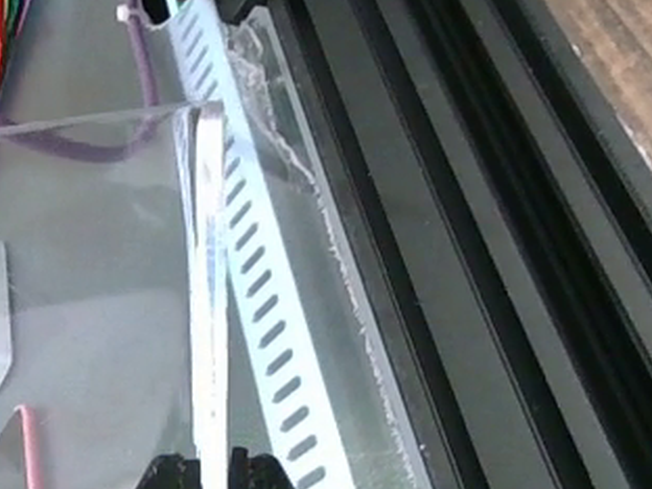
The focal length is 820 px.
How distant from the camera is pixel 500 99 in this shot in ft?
0.796

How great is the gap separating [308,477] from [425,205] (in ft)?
0.339

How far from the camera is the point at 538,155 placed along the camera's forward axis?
230mm

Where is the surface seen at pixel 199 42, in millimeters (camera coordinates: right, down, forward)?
(-60, -96, 379)

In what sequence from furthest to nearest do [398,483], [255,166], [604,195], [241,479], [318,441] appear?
[255,166] → [318,441] → [398,483] → [604,195] → [241,479]

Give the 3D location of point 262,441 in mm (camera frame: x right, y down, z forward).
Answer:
(-24, 74, 308)

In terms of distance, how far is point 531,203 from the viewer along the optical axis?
0.753 ft

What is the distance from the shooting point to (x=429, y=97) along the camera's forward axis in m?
0.257

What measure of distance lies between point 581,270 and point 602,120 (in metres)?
0.038

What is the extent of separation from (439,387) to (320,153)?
9.7 cm

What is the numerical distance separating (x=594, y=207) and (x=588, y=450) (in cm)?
5.8

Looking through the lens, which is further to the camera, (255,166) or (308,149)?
(255,166)

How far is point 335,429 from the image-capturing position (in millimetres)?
277

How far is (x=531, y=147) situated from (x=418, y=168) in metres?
0.036

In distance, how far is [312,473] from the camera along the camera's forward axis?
0.930 feet

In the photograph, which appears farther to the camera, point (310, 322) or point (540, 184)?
point (310, 322)

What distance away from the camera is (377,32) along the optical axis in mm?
280

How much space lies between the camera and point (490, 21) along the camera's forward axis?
0.798 feet

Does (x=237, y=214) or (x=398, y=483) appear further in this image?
(x=237, y=214)

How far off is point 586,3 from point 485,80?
0.123 feet

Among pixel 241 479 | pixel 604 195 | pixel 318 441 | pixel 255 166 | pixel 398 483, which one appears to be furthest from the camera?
pixel 255 166

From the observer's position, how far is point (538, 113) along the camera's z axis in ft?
0.751

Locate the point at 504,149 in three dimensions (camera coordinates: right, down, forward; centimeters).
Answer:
(4.9, -2.7, 23.8)
